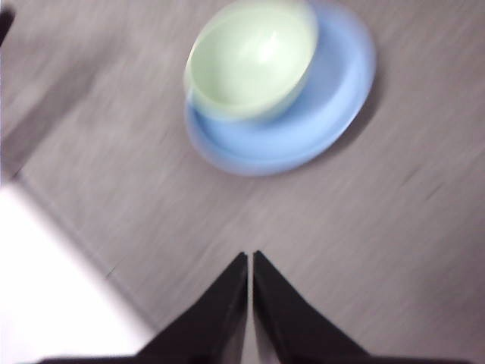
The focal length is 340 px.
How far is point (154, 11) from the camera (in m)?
0.512
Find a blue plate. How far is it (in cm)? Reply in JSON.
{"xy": [267, 147], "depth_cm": 37.2}
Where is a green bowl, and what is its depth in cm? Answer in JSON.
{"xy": [248, 64], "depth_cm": 41.4}
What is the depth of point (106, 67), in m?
0.498
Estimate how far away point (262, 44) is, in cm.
41.2
